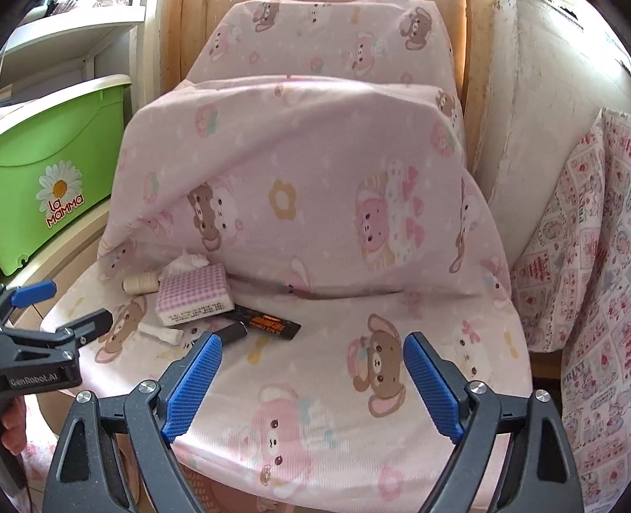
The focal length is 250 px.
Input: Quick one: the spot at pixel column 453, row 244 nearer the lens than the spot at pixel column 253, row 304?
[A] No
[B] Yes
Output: B
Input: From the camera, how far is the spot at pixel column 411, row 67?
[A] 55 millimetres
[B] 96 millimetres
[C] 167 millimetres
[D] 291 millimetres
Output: D
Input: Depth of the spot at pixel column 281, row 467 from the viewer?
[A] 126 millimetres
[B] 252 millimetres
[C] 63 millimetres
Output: A
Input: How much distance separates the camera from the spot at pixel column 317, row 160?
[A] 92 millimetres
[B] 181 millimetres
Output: B
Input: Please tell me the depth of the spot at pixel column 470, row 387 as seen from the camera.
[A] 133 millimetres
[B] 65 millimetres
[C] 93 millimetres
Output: B
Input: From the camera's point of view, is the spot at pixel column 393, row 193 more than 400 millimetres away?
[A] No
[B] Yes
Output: A
